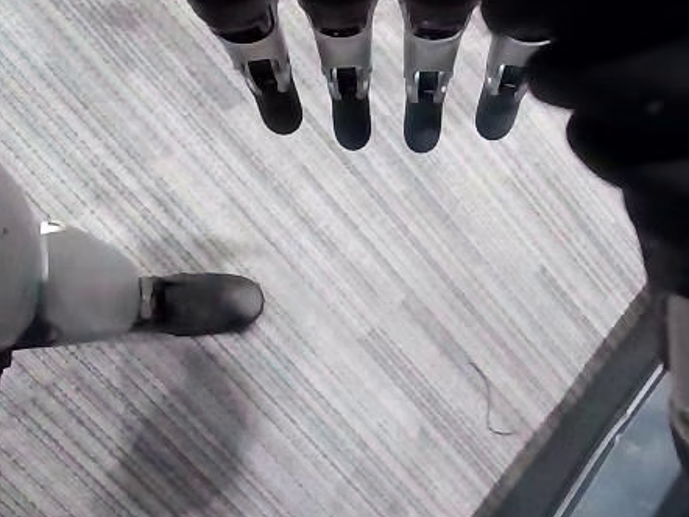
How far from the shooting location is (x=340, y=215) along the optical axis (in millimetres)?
573

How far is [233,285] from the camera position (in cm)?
49.7

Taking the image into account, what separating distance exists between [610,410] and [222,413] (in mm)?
451

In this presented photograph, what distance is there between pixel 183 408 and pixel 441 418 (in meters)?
0.29

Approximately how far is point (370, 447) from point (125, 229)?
36.1 cm

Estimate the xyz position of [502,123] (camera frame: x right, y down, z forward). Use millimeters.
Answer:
(58, -49, 166)

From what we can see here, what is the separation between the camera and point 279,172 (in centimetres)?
56.3

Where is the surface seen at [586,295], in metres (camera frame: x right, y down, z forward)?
(0.342, 0.052, 0.630)

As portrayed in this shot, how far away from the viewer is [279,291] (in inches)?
21.77

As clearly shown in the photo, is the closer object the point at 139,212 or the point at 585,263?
the point at 139,212

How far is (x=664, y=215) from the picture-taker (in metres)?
0.06

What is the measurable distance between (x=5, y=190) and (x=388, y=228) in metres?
0.44

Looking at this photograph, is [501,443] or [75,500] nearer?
[75,500]

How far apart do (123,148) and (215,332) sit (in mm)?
219

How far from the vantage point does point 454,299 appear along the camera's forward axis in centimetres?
59.1

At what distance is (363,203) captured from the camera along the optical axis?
22.84 inches

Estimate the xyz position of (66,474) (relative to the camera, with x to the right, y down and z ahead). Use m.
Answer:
(-0.267, 0.210, 0.501)

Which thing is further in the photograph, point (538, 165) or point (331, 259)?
point (538, 165)

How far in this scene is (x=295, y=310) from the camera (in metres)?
0.55

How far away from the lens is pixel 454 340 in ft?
1.92

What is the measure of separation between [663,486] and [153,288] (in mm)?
589
